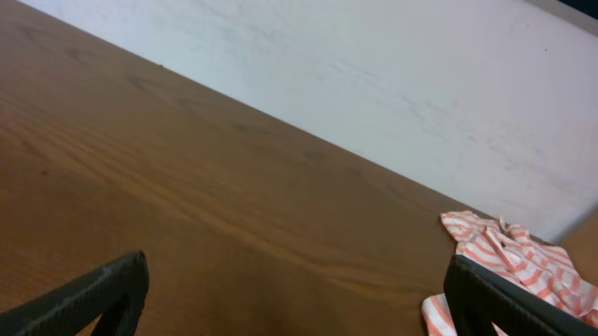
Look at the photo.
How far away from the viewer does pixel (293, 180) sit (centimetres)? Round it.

46 cm

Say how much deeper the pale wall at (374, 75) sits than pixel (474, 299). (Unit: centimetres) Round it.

47 cm

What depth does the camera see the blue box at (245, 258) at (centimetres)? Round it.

no blue box visible

